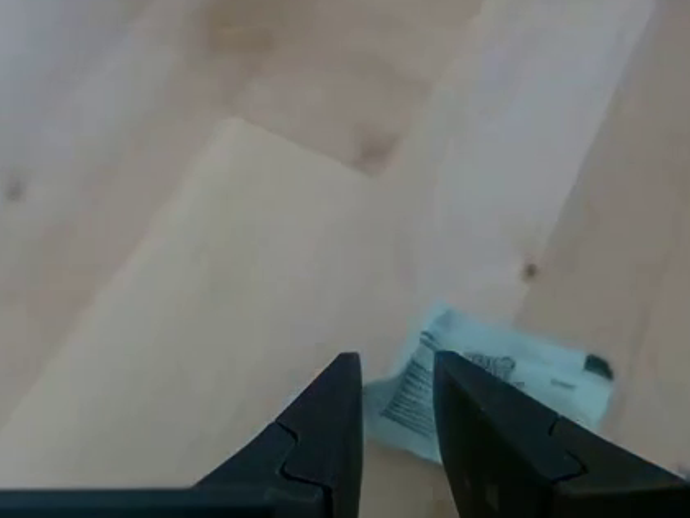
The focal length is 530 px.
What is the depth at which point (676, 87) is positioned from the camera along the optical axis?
6.30 inches

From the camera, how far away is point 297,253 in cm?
14.0

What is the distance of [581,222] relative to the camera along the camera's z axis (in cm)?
14.3

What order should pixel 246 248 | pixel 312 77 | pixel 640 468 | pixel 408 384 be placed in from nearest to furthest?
pixel 640 468
pixel 408 384
pixel 246 248
pixel 312 77

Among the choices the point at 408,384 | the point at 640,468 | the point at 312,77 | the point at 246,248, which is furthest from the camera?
the point at 312,77

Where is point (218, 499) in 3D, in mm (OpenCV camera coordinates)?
(-8, 16, 35)

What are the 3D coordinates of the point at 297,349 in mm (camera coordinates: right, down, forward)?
(-12, 22, 130)

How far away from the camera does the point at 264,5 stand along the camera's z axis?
0.576 ft

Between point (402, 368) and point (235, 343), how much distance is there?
0.136 ft

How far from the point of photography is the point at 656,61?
16.4 cm

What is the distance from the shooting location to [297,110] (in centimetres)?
15.8

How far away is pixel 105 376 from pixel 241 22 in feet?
0.383

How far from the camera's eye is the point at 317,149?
15.3 cm

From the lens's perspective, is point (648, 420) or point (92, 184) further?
point (92, 184)

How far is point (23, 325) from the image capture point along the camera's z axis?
0.133 metres

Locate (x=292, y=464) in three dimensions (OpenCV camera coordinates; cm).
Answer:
(-0.6, 2.4, 6.2)

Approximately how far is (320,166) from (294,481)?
0.105m

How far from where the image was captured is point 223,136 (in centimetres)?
15.5

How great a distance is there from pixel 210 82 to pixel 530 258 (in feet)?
0.351

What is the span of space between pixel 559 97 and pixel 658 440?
0.322ft

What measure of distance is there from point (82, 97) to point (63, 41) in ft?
0.082

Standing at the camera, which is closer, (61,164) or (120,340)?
(120,340)

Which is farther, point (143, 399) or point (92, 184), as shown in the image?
point (92, 184)
